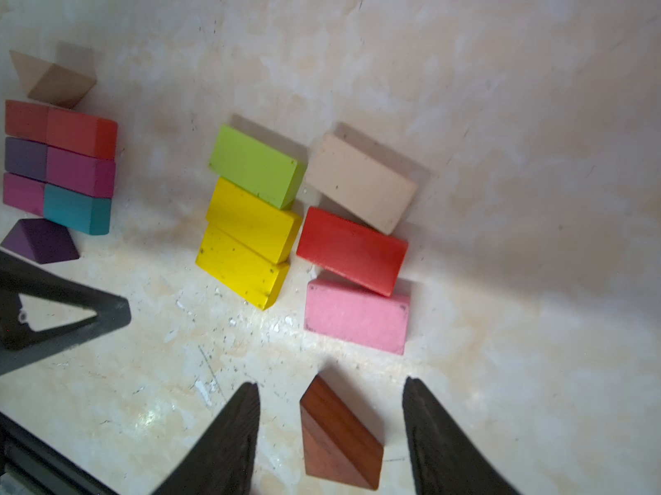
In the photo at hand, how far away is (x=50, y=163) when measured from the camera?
0.23m

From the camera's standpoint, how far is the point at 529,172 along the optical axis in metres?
0.14

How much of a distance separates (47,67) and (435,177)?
28.9 centimetres

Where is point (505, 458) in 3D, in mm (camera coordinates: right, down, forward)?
(99, 111, 161)

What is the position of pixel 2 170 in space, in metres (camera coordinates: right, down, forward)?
(-0.335, -0.073, 0.279)

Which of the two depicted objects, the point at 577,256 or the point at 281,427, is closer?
the point at 577,256

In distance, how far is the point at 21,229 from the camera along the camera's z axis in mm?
230

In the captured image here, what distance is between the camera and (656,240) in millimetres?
131

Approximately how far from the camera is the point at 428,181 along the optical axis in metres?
0.16

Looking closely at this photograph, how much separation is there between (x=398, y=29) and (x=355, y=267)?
12.9 centimetres

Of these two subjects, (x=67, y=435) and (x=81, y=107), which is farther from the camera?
(x=67, y=435)

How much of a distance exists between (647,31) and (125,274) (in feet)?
1.18

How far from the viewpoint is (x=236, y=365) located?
0.697ft

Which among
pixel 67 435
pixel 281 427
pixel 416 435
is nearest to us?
pixel 416 435

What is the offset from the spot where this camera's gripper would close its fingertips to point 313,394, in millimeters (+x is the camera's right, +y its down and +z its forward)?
(-11, 38, 78)

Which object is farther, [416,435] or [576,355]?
[576,355]

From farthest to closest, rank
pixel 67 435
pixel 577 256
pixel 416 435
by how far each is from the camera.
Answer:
1. pixel 67 435
2. pixel 577 256
3. pixel 416 435

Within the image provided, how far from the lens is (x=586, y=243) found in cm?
13.9

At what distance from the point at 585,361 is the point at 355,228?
5.29 inches

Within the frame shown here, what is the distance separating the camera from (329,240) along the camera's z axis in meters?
0.17

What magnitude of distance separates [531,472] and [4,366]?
0.29 m

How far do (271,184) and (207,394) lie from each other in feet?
0.54

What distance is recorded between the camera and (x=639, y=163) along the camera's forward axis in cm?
13.0

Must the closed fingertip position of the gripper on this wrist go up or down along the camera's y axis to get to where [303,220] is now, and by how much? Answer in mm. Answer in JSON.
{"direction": "up", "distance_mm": 65}

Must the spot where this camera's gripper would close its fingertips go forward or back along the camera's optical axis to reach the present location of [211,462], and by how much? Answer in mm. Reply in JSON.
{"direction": "back", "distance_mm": 33}

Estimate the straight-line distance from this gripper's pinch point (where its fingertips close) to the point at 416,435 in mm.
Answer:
28

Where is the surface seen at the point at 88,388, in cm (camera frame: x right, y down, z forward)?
(-23.2, 12.6, 27.0)
